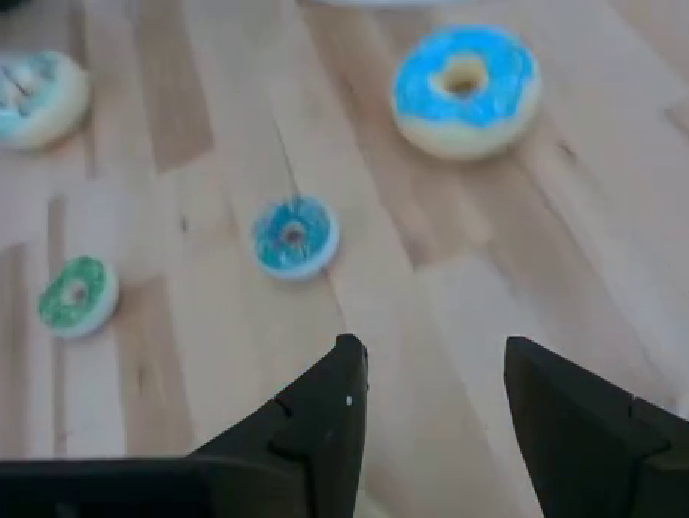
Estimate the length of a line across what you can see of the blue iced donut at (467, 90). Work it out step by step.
Real span ≈ 7.8 cm
Edges: (394, 92), (540, 92)
Span in the image = 540 - 394 = 146 px
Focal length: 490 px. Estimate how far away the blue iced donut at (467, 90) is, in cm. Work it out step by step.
Distance from the camera = focal length × real span / span in the image = 490 × 7.8 / 146 = 26.2 cm
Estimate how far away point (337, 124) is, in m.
0.307
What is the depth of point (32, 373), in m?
0.286
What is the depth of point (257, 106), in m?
0.330
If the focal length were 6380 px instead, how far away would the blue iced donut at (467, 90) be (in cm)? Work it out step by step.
Distance from the camera = focal length × real span / span in the image = 6380 × 7.8 / 146 = 340.8 cm
